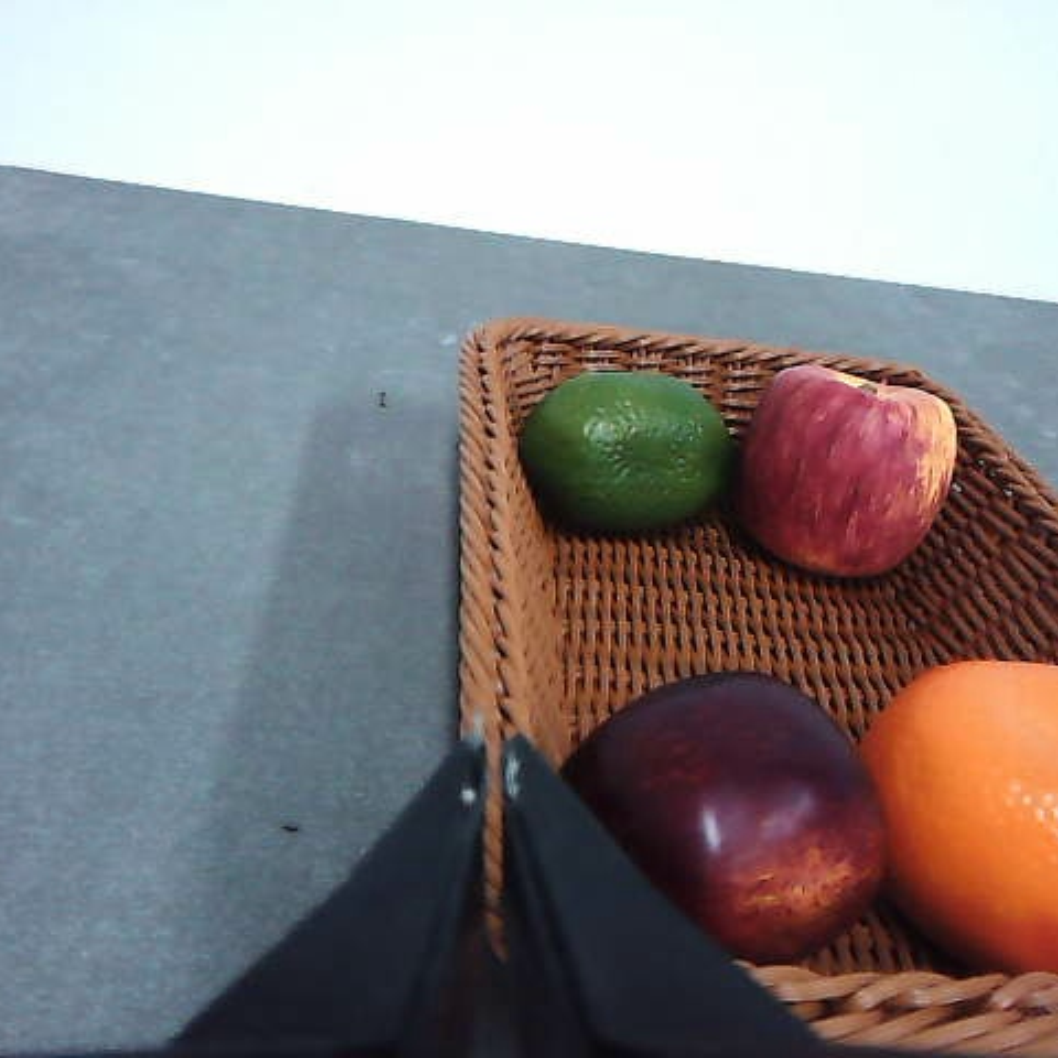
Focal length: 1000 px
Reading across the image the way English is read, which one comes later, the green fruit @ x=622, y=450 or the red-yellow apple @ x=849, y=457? The red-yellow apple
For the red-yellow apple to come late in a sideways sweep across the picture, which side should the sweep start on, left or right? Left
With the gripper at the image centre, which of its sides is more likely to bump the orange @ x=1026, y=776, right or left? Right
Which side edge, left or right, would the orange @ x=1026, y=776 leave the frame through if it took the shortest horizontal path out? Right
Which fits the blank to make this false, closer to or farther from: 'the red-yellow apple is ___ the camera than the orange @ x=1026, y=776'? Closer to
